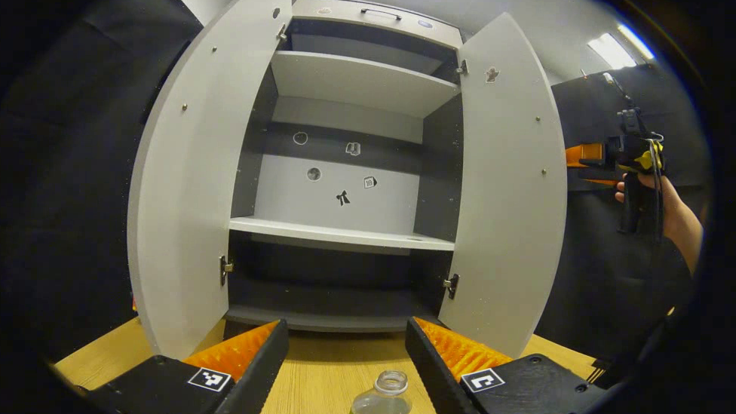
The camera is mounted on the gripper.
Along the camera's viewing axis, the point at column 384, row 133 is 69.7 centimeters out.
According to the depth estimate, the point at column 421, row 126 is 72.3 centimeters from the camera.
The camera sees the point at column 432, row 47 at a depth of 51.6 centimeters.
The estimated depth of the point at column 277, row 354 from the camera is 10.6 centimeters.
